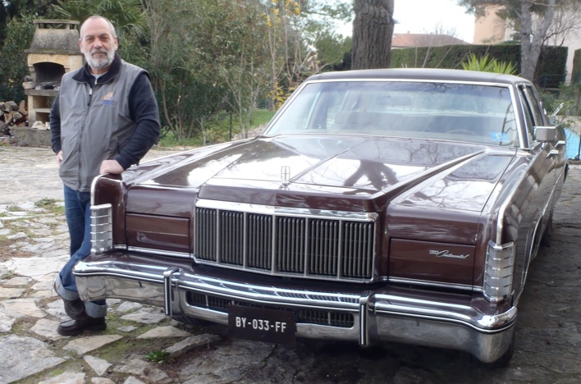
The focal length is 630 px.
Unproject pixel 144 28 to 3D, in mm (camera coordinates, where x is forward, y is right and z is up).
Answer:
(14094, -3283, 3690)

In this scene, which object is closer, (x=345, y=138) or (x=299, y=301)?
(x=299, y=301)

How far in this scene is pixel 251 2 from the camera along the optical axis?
1453 cm

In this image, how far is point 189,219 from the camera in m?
3.19

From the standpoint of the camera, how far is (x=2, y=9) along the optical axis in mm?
17062

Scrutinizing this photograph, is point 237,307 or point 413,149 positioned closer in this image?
point 237,307

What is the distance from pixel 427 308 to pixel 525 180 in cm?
111

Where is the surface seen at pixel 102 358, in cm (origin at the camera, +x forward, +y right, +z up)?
(349, -105, -93)

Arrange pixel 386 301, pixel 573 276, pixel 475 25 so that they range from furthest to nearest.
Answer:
pixel 475 25
pixel 573 276
pixel 386 301

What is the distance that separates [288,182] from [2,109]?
13.1 meters

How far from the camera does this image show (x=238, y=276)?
123 inches

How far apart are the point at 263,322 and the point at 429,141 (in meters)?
1.82

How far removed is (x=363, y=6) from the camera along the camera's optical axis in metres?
8.27

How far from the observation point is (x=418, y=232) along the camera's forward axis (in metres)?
2.83

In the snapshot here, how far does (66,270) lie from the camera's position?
148 inches

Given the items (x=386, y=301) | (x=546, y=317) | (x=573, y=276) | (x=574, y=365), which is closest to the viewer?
(x=386, y=301)

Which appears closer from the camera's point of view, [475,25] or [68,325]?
[68,325]

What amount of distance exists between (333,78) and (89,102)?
194 cm

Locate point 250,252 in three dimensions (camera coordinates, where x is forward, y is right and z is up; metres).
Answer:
(3.05, -0.19, -0.29)

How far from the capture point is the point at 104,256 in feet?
11.0

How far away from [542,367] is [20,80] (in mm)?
15324

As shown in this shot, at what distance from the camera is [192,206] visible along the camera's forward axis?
10.4ft

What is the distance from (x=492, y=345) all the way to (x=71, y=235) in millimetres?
2570
